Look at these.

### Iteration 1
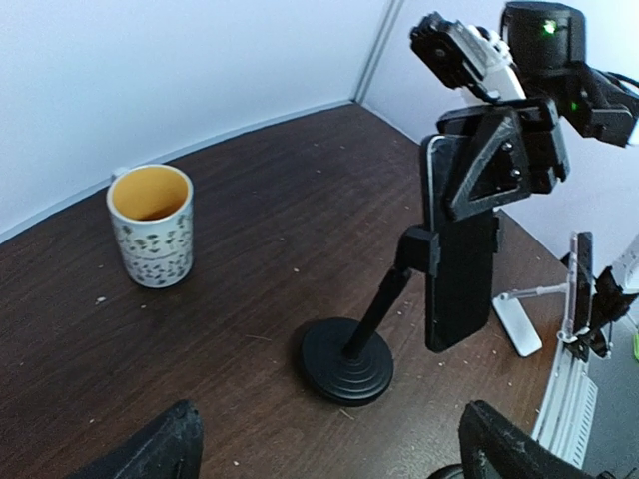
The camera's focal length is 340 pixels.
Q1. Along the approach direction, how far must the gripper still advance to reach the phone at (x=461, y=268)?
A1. ~0.128 m.

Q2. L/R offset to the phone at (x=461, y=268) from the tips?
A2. 0.088 m to the right.


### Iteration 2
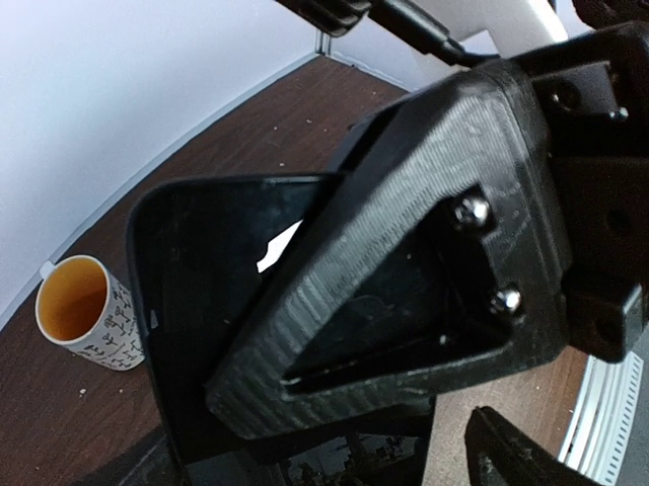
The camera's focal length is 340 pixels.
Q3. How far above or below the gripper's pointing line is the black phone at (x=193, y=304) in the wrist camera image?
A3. 0.051 m up.

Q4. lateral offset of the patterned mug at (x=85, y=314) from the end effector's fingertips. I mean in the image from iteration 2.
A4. 0.269 m to the left.

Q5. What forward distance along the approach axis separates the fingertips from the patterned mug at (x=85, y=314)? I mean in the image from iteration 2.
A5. ~0.178 m.


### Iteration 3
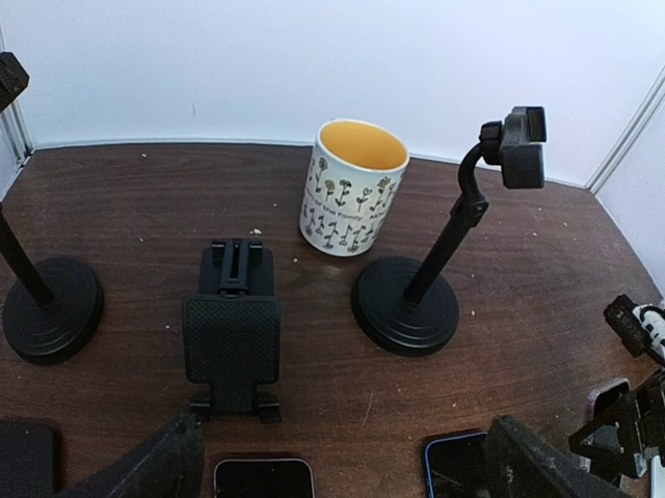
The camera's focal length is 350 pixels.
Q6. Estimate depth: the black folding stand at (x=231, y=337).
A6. ~0.229 m.

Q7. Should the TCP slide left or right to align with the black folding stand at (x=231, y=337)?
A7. Left.


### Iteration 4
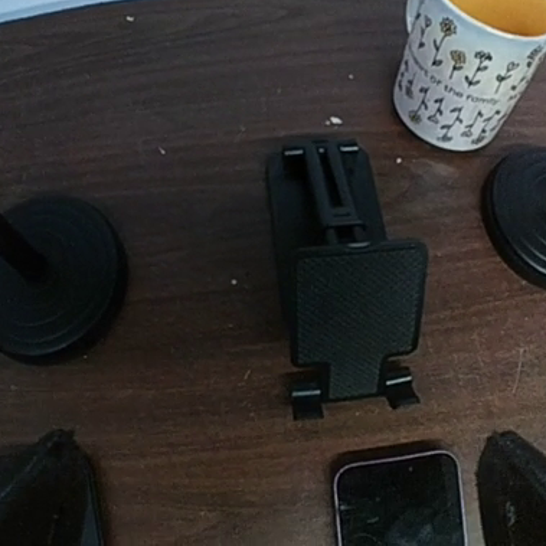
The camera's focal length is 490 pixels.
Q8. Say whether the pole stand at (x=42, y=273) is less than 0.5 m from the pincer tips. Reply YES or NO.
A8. YES.

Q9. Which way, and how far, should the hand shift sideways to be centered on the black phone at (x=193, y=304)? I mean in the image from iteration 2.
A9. 0.029 m to the left.

